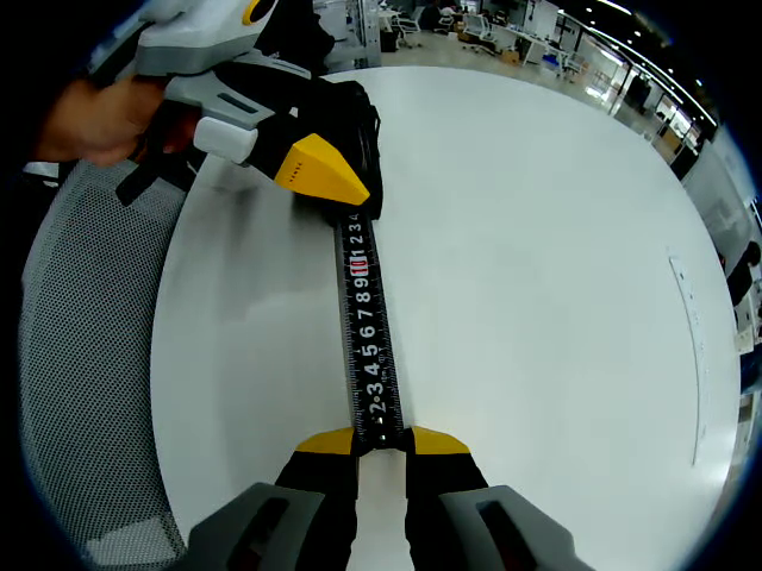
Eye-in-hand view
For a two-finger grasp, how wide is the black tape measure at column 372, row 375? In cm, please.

2.1 cm

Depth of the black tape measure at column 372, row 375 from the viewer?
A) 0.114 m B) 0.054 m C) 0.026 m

A

